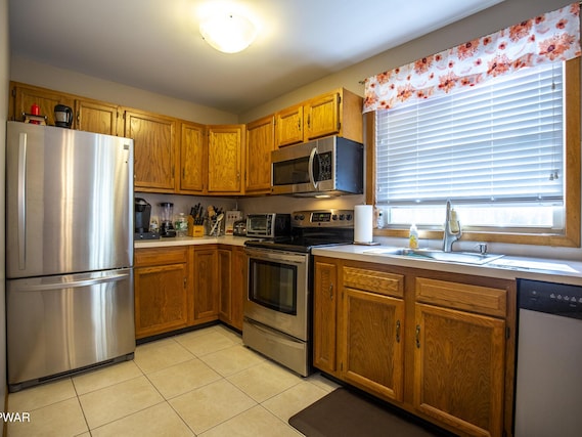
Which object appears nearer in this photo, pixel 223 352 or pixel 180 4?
pixel 180 4

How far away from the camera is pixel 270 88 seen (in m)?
3.13

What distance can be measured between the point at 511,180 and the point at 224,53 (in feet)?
7.62

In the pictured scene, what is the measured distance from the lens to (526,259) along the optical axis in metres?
1.72

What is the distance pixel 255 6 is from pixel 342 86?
3.65 feet

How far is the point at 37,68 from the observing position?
2.53 m

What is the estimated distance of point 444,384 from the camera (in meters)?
1.51

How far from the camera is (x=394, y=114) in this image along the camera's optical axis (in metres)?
2.42

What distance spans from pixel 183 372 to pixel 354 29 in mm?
2785

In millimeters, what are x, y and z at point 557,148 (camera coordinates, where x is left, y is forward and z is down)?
(-1512, 1716, -396)

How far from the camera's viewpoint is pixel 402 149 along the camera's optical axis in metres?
2.38

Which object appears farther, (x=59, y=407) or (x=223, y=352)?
(x=223, y=352)

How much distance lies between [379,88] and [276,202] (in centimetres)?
158

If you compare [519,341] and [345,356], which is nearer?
[519,341]

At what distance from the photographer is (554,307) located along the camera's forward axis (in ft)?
4.03

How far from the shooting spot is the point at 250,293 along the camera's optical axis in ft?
8.43

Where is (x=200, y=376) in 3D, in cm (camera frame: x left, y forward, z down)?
(65, 208, 113)

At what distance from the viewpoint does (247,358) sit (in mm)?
2366

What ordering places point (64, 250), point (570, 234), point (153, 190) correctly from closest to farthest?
point (570, 234) < point (64, 250) < point (153, 190)

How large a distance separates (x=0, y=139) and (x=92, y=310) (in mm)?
1255

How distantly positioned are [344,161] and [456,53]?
1012mm

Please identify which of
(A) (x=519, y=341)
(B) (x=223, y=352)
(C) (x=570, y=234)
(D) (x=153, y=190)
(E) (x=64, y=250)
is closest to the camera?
(A) (x=519, y=341)

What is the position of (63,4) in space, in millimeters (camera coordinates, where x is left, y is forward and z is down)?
(1468, 1838, -1380)
